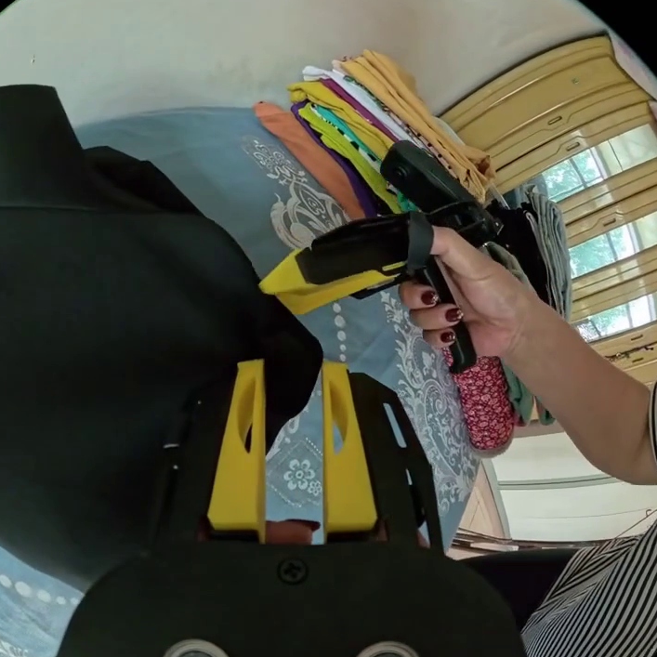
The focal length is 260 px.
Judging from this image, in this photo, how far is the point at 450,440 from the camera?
0.57m

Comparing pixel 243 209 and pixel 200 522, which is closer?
pixel 200 522

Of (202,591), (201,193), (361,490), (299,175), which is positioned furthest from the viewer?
(299,175)

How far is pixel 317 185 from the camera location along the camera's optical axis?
556 mm

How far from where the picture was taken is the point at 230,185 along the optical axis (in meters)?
0.43

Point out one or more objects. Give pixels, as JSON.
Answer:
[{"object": "blue patterned bedspread", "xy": [363, 357]}, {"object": "black jacket", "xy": [38, 310]}]

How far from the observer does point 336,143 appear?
1.688 ft

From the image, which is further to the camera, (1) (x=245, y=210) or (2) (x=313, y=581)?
(1) (x=245, y=210)

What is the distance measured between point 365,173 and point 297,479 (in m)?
0.60

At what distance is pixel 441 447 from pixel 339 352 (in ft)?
1.16

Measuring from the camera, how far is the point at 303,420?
1.105 feet

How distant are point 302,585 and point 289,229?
50.3 cm

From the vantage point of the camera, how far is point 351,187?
565 mm

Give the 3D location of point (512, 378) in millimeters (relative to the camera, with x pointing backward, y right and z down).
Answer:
(-526, 436, 97)

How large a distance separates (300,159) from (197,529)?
0.66 m

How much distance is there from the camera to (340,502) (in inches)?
2.41

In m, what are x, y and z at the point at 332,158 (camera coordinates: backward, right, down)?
(-0.536, 0.019, -0.387)

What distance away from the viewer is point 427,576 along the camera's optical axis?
0.04m
